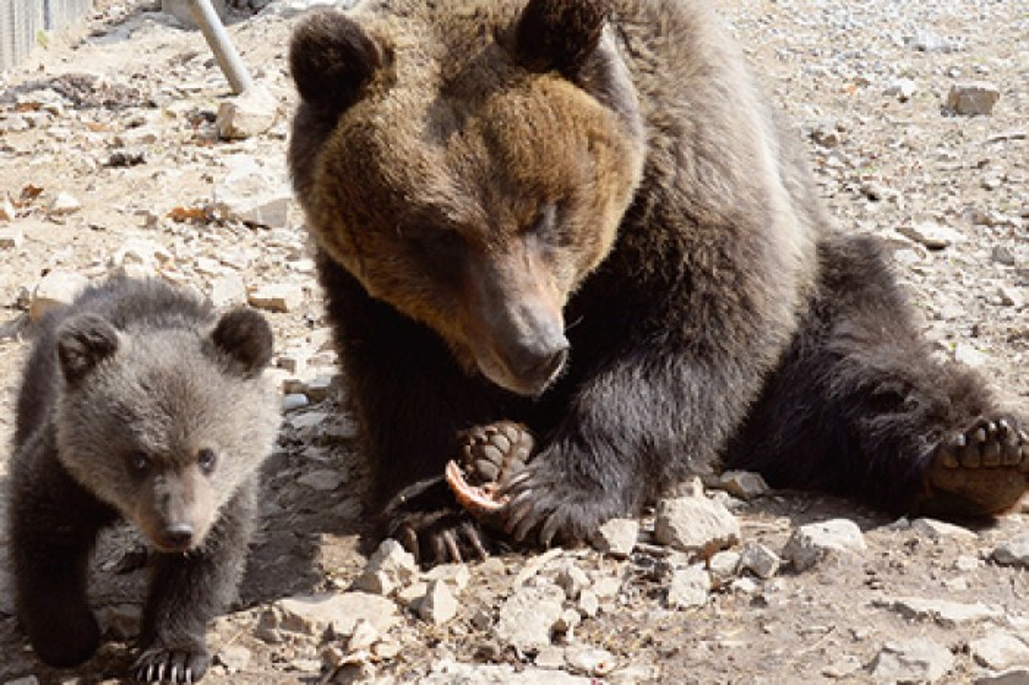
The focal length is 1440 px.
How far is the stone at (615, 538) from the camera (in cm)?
502.0
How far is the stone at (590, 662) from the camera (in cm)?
427.7
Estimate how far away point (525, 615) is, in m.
4.465
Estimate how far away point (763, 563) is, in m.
4.652
